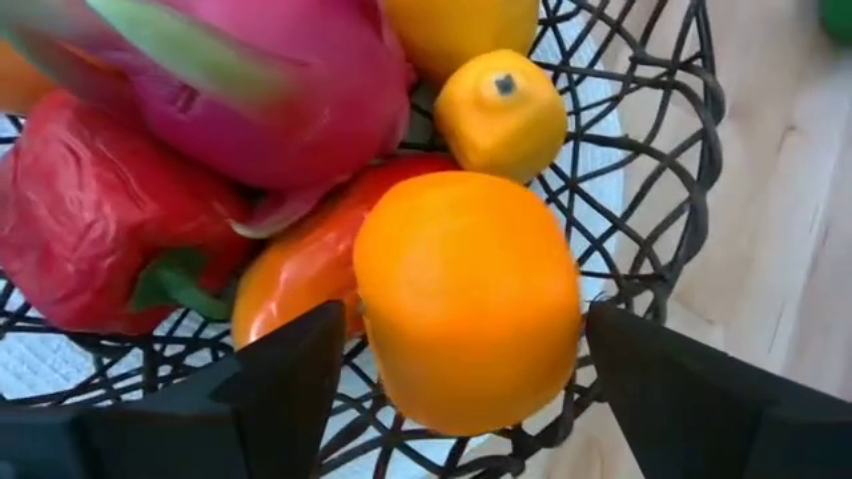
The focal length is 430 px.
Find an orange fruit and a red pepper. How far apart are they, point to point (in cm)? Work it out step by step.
Orange fruit: pixel (465, 300), depth ≈ 10.2 cm
Red pepper: pixel (92, 228), depth ≈ 13.1 cm
Gap in the image plane ≈ 11.3 cm
Depth gap = 13.1 - 10.2 = 2.9 cm
Total distance = √(gap in the image plane² + depth gap²) = √(11.3² + 2.9²) = 11.7 cm
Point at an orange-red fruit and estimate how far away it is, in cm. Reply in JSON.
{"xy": [288, 300], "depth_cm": 15.7}
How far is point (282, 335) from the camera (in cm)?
8.3
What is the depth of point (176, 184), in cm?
14.5
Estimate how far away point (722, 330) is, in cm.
27.2
